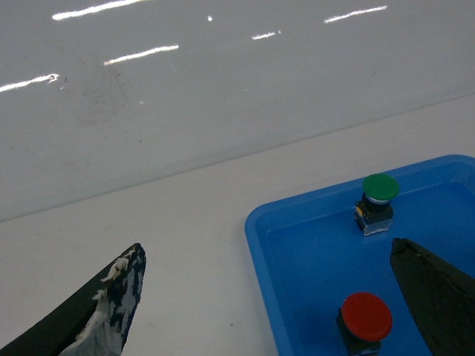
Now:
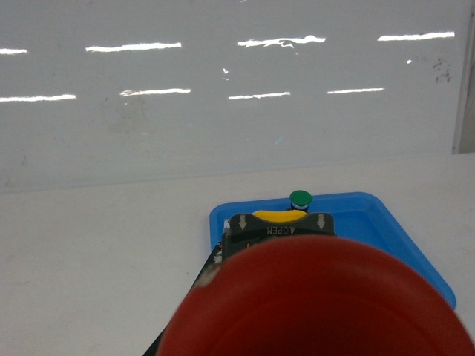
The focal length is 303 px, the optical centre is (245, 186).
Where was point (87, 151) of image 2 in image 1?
[61, 156]
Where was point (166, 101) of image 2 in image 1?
[150, 67]
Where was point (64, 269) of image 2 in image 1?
hidden
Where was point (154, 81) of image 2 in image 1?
[125, 40]
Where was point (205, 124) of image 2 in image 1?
[210, 90]
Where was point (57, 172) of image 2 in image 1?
[30, 190]
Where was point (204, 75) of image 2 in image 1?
[196, 17]
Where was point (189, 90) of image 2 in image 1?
[177, 45]
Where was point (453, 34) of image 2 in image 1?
out of view
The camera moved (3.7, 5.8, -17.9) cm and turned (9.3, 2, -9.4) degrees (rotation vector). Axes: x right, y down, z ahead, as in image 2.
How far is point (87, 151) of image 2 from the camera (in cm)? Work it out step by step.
Same point in image 1: (61, 156)
Lens distortion: small
Without the rotation = (61, 156) rotated by (-9.3, -2, 9.4) degrees = (52, 174)
Parallax in x = 52 - 87 = -35 px
Pixels from centre = 52 - 245 = -193 px
Depth = (focal length * move right - pixels from centre * move ahead) / parallax = (303 * 3.7 - (-193) * (-17.9)) / (-35) = (1121.1 - 3454.7) / (-35) = -2333.6 / (-35) = 66.7 cm
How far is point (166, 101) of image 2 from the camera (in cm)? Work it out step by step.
Same point in image 1: (150, 67)
Lens distortion: small
Without the rotation = (150, 67) rotated by (-9.3, -2, 9.4) degrees = (160, 106)
Parallax in x = 160 - 166 = -6 px, too small to triangulate
Estimated depth: about 64.7 cm
